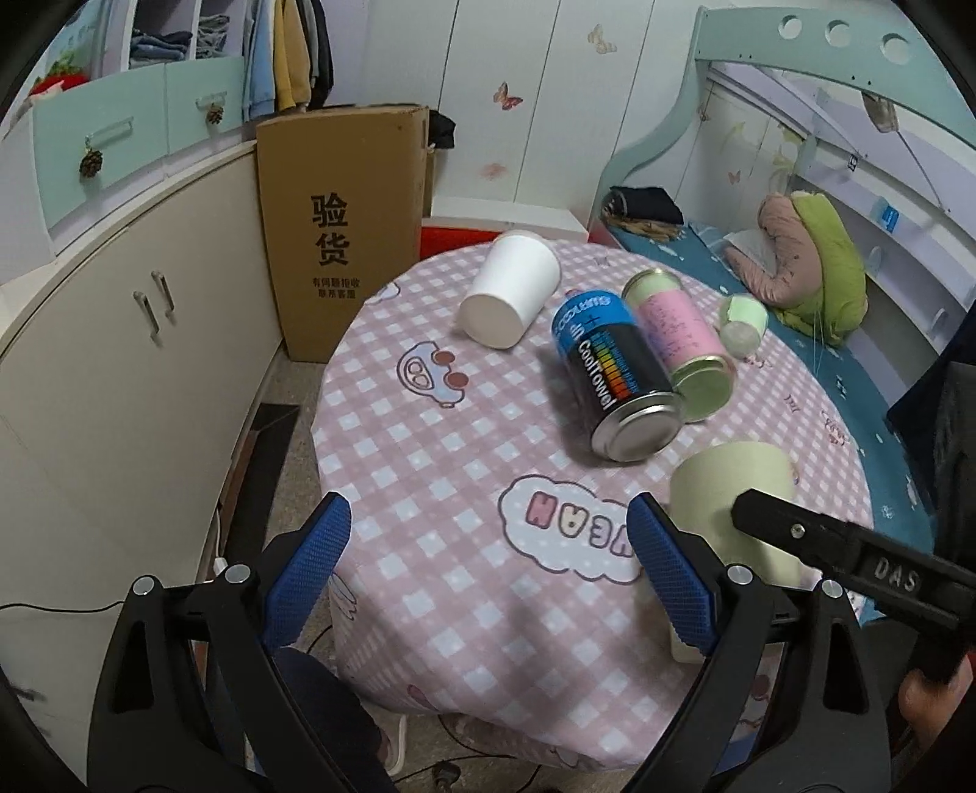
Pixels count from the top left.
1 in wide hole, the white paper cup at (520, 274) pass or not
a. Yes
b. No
b
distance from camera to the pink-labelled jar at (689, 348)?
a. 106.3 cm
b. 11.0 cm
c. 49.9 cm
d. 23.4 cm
d
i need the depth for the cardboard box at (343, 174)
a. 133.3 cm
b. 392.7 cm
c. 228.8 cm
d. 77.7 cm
d
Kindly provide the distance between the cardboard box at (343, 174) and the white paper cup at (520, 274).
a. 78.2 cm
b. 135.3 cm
a
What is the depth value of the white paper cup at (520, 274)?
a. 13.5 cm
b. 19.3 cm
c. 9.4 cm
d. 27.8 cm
d
